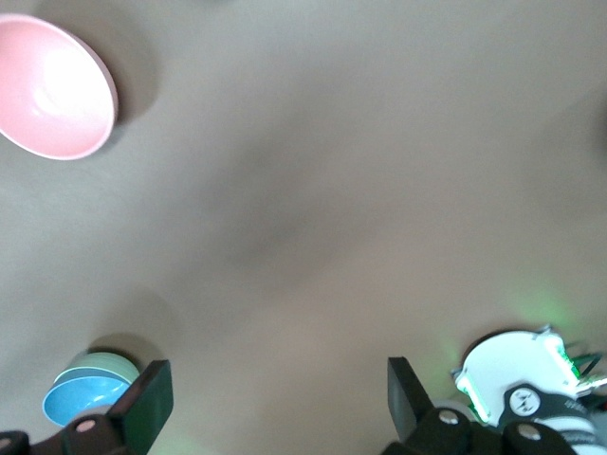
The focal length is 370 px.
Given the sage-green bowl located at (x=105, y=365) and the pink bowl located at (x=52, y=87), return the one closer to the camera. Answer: The pink bowl
